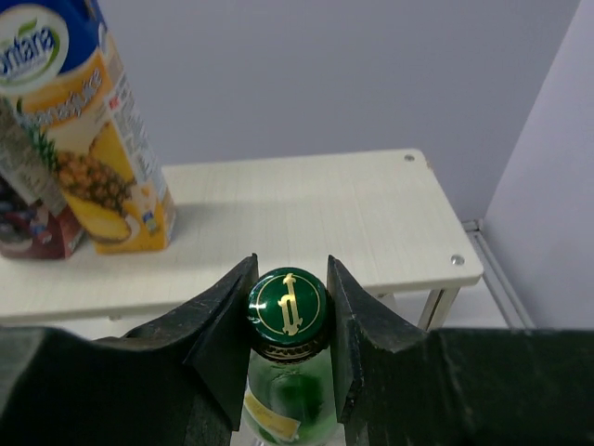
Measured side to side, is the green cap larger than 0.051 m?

no

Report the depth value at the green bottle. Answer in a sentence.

Relative to the camera, the green bottle sits at a depth of 0.139 m.

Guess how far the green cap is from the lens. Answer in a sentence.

The camera depth at the green cap is 0.117 m.

